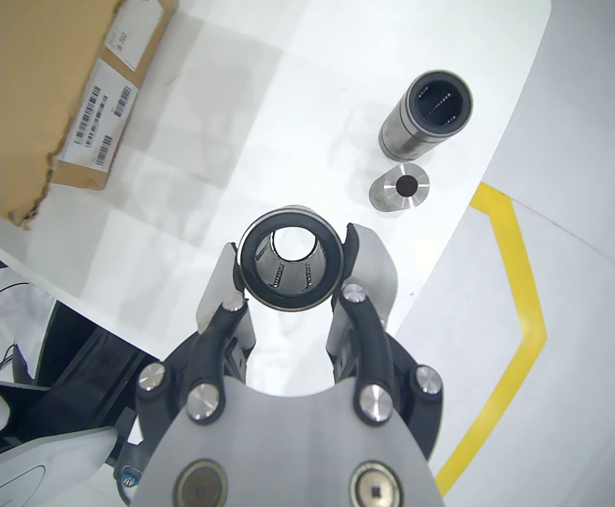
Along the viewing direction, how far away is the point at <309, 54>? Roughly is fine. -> 9 inches
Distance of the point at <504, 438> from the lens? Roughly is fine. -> 33 inches
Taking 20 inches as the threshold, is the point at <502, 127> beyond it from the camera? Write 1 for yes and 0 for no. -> 0
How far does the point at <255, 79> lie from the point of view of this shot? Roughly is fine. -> 9 inches
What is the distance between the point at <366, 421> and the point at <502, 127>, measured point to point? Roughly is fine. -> 12 inches
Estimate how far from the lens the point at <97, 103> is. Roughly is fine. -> 8 inches
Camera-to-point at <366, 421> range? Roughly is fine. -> 2 inches
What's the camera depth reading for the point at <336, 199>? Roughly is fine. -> 10 inches
